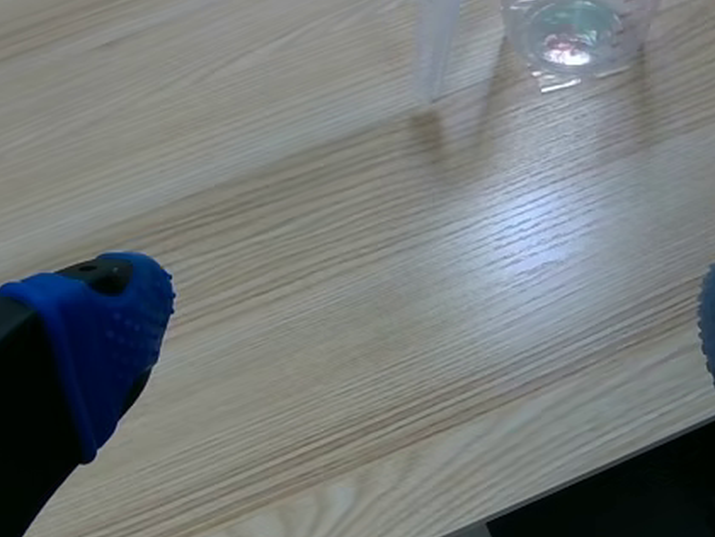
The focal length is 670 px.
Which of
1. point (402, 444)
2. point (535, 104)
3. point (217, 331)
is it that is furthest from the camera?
point (535, 104)

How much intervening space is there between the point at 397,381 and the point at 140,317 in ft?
0.651

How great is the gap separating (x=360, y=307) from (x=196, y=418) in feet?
0.283

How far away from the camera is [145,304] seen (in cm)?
10.0

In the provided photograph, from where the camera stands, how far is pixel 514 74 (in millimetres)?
353

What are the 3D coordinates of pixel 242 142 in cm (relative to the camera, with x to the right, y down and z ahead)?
(-6.2, -6.8, 36.4)

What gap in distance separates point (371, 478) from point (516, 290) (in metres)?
0.102

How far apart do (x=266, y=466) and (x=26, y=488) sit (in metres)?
0.206

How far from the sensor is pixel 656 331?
277 millimetres

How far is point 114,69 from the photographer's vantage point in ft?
1.340

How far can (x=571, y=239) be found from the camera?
303 mm

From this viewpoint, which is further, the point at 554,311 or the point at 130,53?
the point at 130,53

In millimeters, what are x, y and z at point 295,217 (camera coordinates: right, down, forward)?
(-31, -26, 335)

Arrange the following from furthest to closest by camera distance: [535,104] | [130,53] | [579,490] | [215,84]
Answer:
[579,490], [130,53], [215,84], [535,104]

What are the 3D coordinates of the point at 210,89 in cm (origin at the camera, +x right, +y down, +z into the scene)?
(-8.4, -10.3, 38.6)

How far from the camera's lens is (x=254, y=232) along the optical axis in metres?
0.335

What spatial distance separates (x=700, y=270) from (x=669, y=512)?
0.238 meters

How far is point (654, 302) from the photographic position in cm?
28.3

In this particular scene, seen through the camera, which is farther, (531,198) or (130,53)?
(130,53)

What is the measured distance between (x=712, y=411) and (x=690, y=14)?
0.219 meters

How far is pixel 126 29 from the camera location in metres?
0.423

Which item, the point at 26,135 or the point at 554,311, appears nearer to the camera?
the point at 554,311

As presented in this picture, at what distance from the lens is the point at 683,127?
0.320 meters
